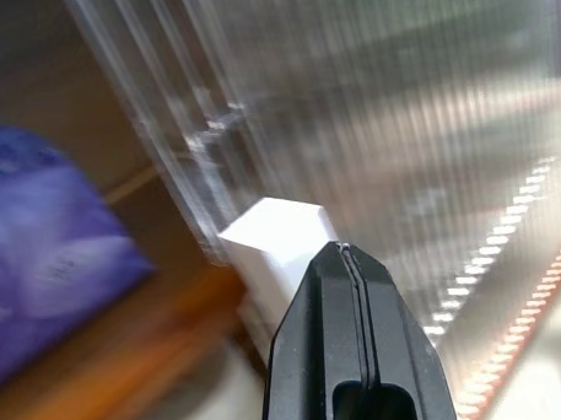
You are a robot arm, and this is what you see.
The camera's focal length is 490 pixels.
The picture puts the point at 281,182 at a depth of 14.3 cm.
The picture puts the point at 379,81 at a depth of 17.0 cm.
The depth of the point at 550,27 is 24.9 cm.
